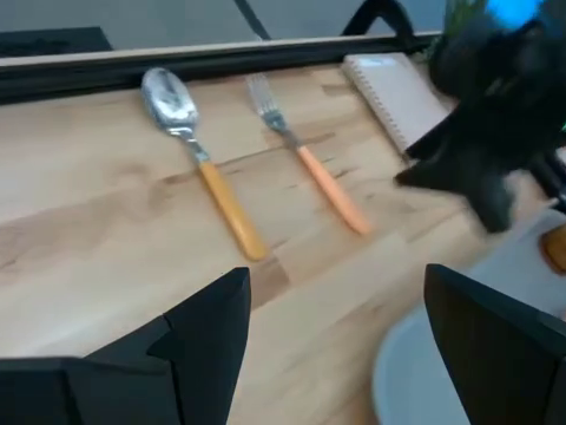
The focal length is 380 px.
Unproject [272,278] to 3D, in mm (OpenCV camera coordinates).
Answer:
(-8, 56, 328)

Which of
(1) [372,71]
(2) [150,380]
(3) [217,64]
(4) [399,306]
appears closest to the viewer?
(2) [150,380]

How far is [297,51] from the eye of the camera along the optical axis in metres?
0.463

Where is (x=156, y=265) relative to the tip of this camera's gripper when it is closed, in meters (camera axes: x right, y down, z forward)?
(-0.112, 0.020, 0.187)

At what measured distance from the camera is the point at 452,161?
0.276 m

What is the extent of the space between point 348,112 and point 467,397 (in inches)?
16.77

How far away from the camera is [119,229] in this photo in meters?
0.297

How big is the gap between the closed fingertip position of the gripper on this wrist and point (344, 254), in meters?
0.266

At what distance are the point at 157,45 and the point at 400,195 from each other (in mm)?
1529

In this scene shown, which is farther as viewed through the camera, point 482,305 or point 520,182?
point 520,182

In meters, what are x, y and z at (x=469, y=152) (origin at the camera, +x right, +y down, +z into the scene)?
(0.124, -0.039, 0.246)

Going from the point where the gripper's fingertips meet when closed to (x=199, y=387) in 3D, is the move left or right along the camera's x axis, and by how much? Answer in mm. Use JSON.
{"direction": "left", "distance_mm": 31}

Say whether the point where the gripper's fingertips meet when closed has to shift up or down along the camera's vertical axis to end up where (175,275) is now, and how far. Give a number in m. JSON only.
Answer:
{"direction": "down", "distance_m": 0.028}

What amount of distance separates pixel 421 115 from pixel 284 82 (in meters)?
0.201

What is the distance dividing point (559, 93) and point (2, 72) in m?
0.396

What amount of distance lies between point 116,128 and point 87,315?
160mm

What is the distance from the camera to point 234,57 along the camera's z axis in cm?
41.2

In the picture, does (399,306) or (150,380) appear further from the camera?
(399,306)

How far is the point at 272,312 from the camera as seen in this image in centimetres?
31.4

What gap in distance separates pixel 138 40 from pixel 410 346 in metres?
1.678

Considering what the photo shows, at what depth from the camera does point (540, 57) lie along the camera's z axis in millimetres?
218

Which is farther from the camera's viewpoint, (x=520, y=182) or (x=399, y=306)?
(x=520, y=182)

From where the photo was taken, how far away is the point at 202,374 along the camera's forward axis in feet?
0.229

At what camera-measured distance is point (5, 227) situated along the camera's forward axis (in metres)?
0.268

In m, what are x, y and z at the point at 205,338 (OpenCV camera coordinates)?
(-0.014, 0.023, 0.071)

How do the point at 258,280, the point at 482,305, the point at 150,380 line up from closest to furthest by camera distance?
the point at 150,380, the point at 482,305, the point at 258,280

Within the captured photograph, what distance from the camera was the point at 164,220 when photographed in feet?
1.032
